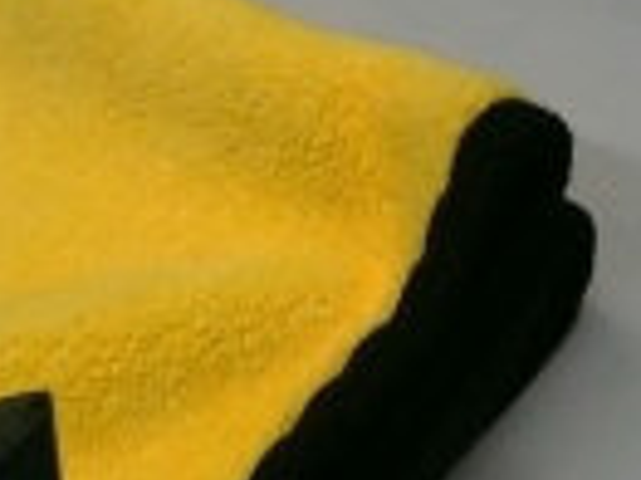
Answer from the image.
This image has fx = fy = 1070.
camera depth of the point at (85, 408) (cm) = 16
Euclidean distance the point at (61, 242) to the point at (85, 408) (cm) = 4
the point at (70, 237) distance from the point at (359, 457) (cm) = 7
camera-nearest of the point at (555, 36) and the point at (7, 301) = point at (7, 301)
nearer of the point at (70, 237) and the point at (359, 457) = point at (359, 457)
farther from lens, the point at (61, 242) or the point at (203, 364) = point at (61, 242)
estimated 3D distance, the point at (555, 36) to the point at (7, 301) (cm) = 11
